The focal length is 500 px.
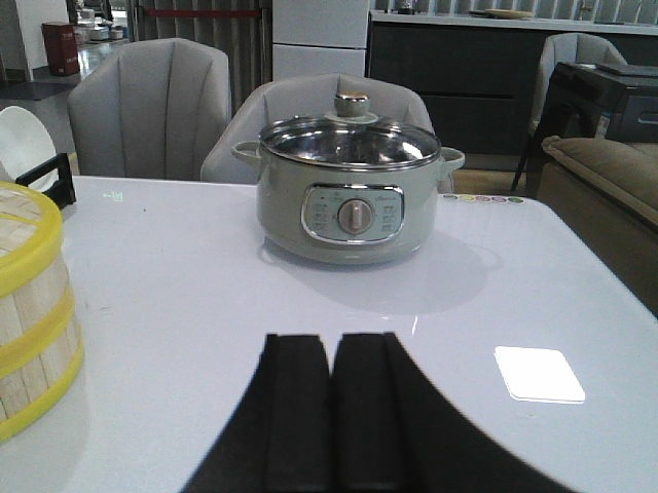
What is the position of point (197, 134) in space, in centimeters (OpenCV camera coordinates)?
(-36.1, -28.4, 143.5)

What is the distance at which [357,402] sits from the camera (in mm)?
96

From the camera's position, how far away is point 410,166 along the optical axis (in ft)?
1.915

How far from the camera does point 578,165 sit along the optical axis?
1.476 metres

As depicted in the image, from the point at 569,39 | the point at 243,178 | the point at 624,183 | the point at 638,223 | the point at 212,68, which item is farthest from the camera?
the point at 569,39

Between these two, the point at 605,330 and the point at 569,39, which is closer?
the point at 605,330

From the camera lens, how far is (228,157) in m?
0.958

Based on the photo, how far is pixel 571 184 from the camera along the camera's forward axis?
1.509 metres

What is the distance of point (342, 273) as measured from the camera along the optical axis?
2.061 ft

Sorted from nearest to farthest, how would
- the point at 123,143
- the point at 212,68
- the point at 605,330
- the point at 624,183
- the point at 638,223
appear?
the point at 605,330 → the point at 638,223 → the point at 624,183 → the point at 212,68 → the point at 123,143

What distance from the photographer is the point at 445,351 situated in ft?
1.633

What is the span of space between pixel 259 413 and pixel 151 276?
0.550 meters

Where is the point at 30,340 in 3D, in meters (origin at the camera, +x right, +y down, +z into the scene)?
(-0.222, 0.080, 0.384)

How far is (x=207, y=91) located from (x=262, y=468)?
1425 mm

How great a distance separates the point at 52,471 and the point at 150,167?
4.231 feet

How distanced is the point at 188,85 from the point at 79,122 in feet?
1.052

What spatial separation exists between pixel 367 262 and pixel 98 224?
0.390 m

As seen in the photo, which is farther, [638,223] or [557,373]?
[638,223]

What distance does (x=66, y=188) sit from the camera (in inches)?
29.92

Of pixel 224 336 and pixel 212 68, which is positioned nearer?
pixel 224 336

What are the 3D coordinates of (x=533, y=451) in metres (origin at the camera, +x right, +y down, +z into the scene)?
(0.161, 0.168, 0.396)

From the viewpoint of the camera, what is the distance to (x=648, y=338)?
0.539m

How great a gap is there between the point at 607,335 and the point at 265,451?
0.557 meters
